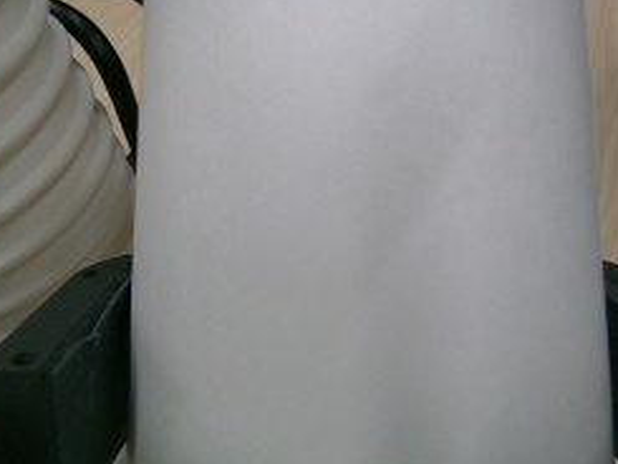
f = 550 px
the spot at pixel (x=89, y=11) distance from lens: 43 cm
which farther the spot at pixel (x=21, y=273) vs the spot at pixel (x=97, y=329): the spot at pixel (x=21, y=273)
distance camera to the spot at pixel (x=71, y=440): 6 cm
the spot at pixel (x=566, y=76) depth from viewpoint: 6 cm
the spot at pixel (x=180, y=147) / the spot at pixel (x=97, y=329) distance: 3 cm
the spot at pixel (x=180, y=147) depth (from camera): 6 cm
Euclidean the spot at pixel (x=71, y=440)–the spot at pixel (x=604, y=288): 7 cm
